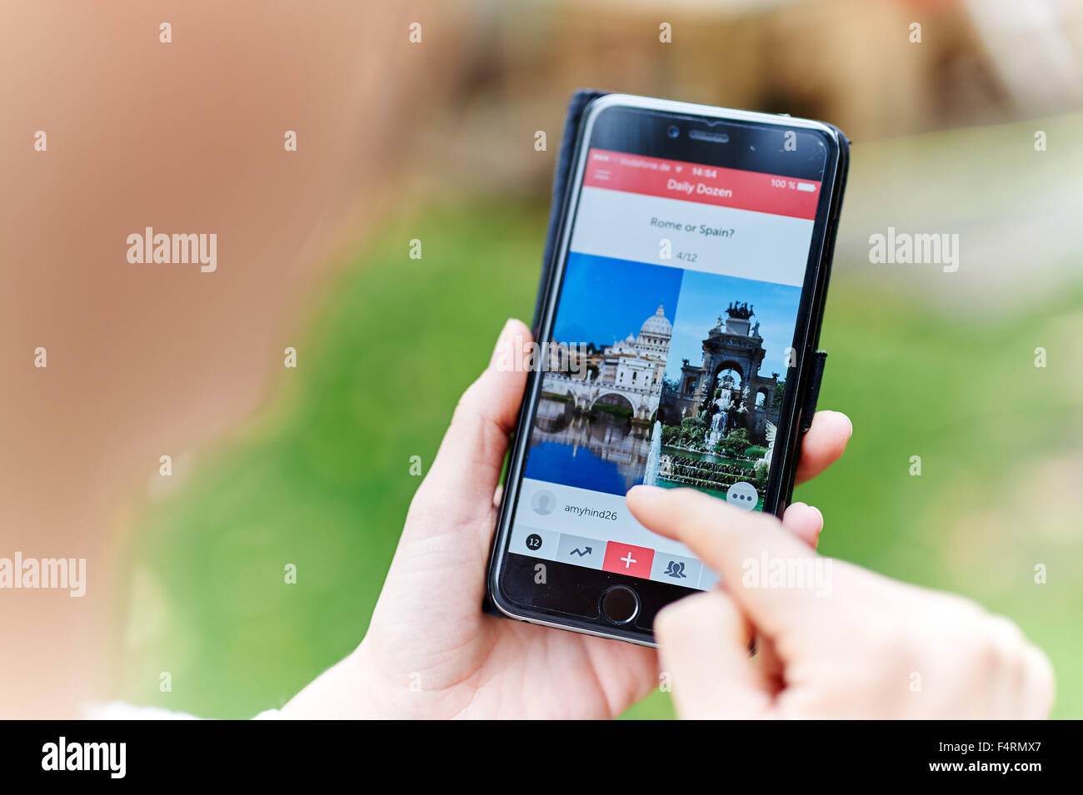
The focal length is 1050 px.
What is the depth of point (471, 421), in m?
0.278
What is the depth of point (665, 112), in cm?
27.5
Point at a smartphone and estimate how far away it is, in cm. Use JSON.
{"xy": [665, 350], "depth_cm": 26.8}
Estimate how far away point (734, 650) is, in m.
0.206
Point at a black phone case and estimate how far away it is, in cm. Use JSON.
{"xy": [558, 219], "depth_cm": 27.8}
